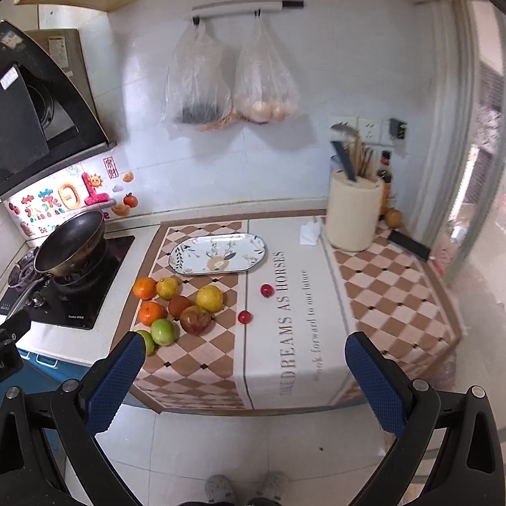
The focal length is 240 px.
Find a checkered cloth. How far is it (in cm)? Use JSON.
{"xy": [382, 288], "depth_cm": 55.3}
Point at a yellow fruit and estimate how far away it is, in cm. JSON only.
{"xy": [209, 298], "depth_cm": 53.9}
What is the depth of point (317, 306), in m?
0.545
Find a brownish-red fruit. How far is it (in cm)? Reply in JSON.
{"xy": [180, 306], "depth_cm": 53.8}
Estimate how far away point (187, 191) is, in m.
0.797
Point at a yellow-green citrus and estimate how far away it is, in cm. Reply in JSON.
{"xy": [167, 288], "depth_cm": 58.3}
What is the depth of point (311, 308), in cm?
54.3
